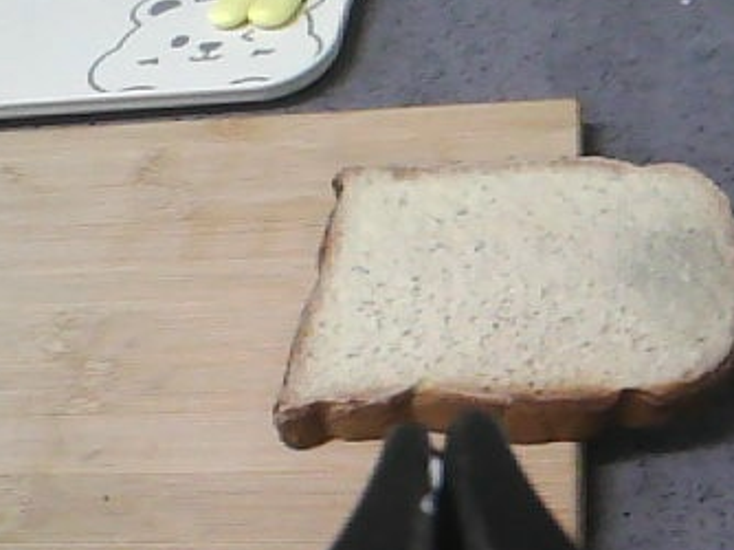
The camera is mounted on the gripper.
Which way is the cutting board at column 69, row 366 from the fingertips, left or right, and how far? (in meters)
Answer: Maybe 0.126 m to the left.
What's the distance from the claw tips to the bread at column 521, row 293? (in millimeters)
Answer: The bread at column 521, row 293 is 218 mm away.
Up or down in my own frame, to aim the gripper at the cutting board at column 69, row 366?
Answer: Go down.
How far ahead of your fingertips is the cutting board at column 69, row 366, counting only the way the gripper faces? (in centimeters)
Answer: The cutting board at column 69, row 366 is 22.2 cm ahead.
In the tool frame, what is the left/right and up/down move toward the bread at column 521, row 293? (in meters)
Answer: It's 0.023 m to the right and 0.071 m down in the gripper's frame.
